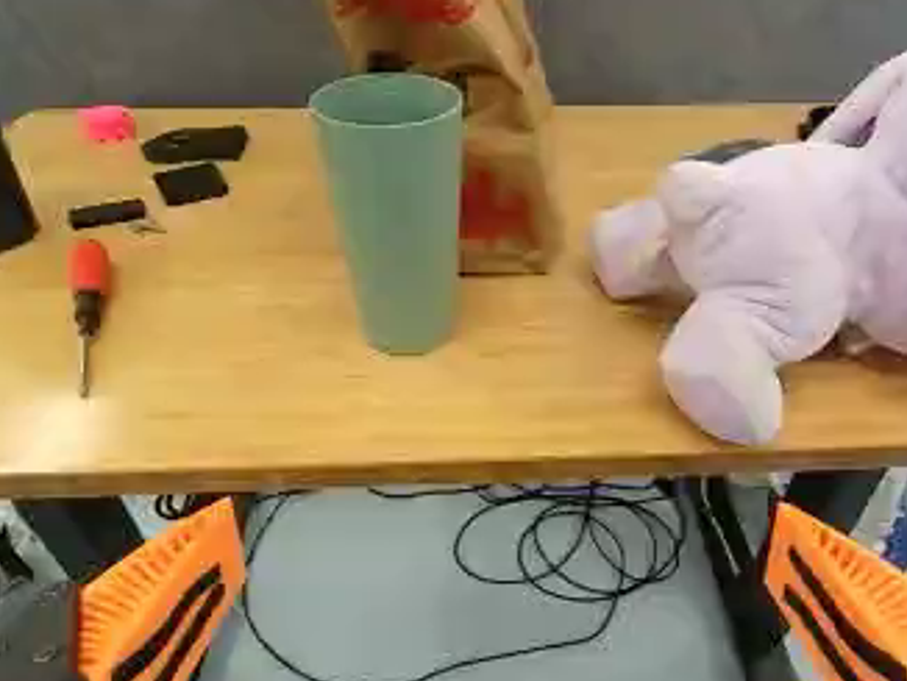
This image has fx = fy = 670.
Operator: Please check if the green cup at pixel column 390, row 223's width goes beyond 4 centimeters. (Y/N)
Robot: Y
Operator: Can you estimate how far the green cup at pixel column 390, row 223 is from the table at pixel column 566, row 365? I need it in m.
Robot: 0.149 meters
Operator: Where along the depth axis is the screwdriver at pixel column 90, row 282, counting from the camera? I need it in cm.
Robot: About 49.6 centimeters.
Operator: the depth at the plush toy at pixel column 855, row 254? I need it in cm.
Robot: About 40.8 centimeters from the camera.
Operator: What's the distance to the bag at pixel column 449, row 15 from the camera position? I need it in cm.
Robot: Close to 40.3 centimeters.
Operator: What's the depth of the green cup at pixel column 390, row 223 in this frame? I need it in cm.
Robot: That's 39.4 centimeters.
